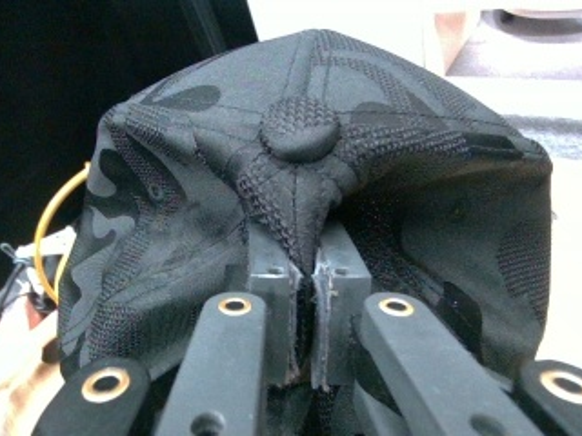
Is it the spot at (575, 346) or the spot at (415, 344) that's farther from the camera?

the spot at (575, 346)

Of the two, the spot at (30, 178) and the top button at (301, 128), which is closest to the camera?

the top button at (301, 128)

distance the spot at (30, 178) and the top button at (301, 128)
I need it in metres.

about 1.535 meters

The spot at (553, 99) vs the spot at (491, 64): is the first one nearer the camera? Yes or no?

yes

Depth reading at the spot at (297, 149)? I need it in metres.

about 0.090 meters

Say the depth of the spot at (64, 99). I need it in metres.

about 1.323 meters

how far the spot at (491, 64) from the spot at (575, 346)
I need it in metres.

about 1.537 meters

